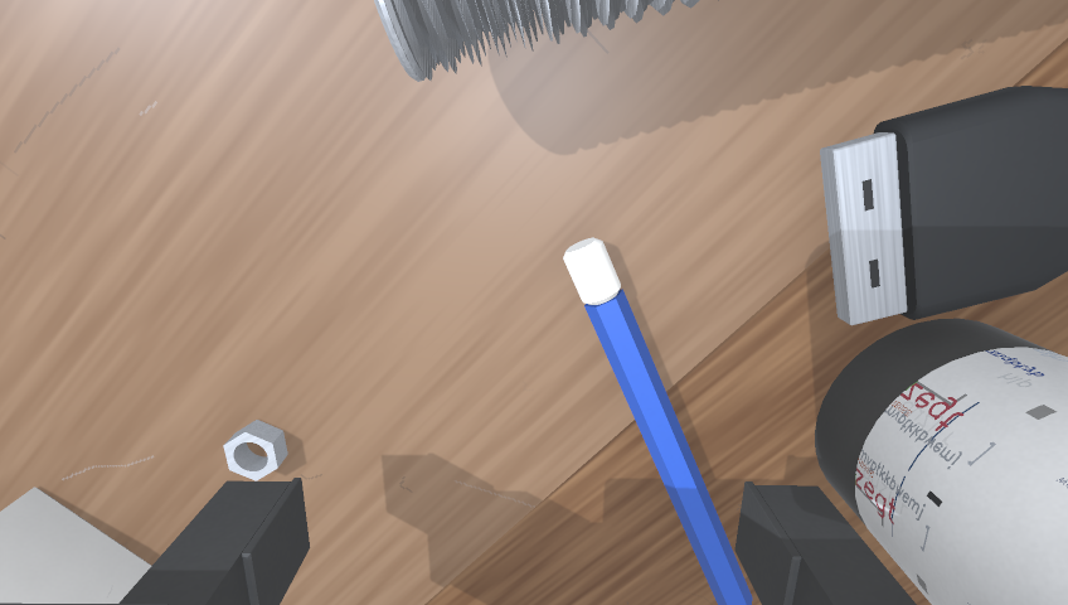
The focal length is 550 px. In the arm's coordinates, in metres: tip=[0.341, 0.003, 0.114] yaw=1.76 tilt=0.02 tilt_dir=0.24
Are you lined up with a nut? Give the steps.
Nut: pixel (249, 459)
Spot straight below the gripper: (524, 436)
Gap right in the image ≈ -0.056 m
Gap up in the image ≈ -0.005 m
Image right, in the arm's axes = (cos(yaw), sin(yaw)) = (cos(1.76), sin(1.76)) = (-0.188, 0.982)
Image up, in the arm's axes = (-sin(yaw), cos(yaw)) = (-0.982, -0.188)
Move = gap right × image right + gap up × image up = -0.056 × (-0.188, 0.982) + (-0.005) × (-0.982, -0.188) = (0.015, -0.054) m
Target = tip + move = (0.341, 0.003) + (0.015, -0.054) = (0.356, -0.051) m
Distance to move = √(0.015² + (-0.054)²) = 0.056 m
Lined up (within 0.02 m)? 0.056 ≥ 0.02, so no
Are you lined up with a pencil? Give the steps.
Pencil: pixel (655, 417)
Spot straight below the gripper: (524, 436)
Gap right in the image ≈ 0.024 m
Gap up in the image ≈ 0.009 m
Image right, in the arm's axes = (cos(yaw), sin(yaw)) = (cos(1.76), sin(1.76)) = (-0.188, 0.982)
Image up, in the arm's axes = (-sin(yaw), cos(yaw)) = (-0.982, -0.188)
Move = gap right × image right + gap up × image up = 0.024 × (-0.188, 0.982) + 0.009 × (-0.982, -0.188) = (-0.013, 0.022) m
Target = tip + move = (0.341, 0.003) + (-0.013, 0.022) = (0.328, 0.025) m
Distance to move = √((-0.013)² + 0.022²) = 0.026 m
Lined up (within 0.02 m)? 0.026 ≥ 0.02, so no
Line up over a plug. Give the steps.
Plug: pixel (950, 206)
Spot straight below the gripper: (524, 436)
Gap right in the image ≈ 0.067 m
Gap up in the image ≈ 0.049 m
Image right, in the arm's axes = (cos(yaw), sin(yaw)) = (cos(1.76), sin(1.76)) = (-0.188, 0.982)
Image up, in the arm's axes = (-sin(yaw), cos(yaw)) = (-0.982, -0.188)
Move = gap right × image right + gap up × image up = 0.067 × (-0.188, 0.982) + 0.049 × (-0.982, -0.188) = (-0.061, 0.057) m
Target = tip + move = (0.341, 0.003) + (-0.061, 0.057) = (0.280, 0.060) m
Distance to move = √((-0.061)² + 0.057²) = 0.083 m
Already lined up (within 0.02 m)? 0.083 ≥ 0.02, so no
